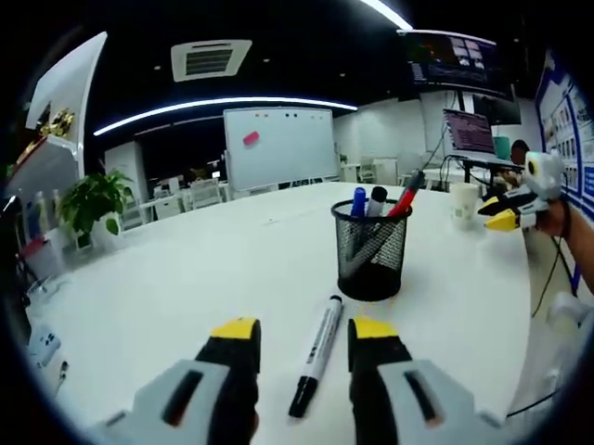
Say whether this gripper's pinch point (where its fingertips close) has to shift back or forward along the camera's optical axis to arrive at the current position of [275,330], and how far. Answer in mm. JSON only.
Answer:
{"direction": "forward", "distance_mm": 48}

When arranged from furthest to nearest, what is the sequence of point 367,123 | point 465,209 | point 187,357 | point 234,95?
point 367,123 → point 234,95 → point 465,209 → point 187,357

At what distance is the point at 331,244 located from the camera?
35.8 cm

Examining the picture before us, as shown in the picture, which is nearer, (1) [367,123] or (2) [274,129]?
(2) [274,129]

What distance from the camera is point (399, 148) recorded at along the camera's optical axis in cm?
456.7

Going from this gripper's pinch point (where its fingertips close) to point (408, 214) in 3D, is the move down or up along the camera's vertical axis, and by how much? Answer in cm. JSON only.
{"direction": "up", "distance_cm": 6.1}

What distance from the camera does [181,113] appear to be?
360.0 cm

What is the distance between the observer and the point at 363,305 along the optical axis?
7.61 inches

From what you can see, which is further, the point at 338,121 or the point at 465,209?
the point at 338,121

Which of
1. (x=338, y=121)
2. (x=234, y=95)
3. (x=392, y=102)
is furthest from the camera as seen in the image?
(x=338, y=121)

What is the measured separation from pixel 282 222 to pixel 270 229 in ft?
0.193

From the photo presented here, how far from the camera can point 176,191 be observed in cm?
440.0

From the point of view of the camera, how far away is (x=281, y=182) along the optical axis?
140.9cm

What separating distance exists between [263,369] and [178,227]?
66.7cm

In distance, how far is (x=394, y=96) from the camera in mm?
4180

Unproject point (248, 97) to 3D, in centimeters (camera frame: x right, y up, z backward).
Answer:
(-119.7, 271.8, -338.1)

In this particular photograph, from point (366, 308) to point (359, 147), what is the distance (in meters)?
6.190

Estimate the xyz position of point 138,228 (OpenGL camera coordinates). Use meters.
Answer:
(-0.841, -0.015, -0.725)

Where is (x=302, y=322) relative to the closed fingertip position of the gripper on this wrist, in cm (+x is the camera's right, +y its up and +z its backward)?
(0.0, -4.8, -5.8)

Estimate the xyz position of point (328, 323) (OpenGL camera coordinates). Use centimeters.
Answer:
(2.1, -8.9, -16.2)

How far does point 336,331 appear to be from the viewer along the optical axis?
0.539 ft

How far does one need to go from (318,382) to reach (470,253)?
12.01 inches

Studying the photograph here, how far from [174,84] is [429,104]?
5551mm

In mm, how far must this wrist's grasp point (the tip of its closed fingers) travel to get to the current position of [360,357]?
62

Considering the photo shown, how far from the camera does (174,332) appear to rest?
161 mm

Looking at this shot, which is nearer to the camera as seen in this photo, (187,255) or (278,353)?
(278,353)

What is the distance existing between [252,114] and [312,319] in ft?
4.562
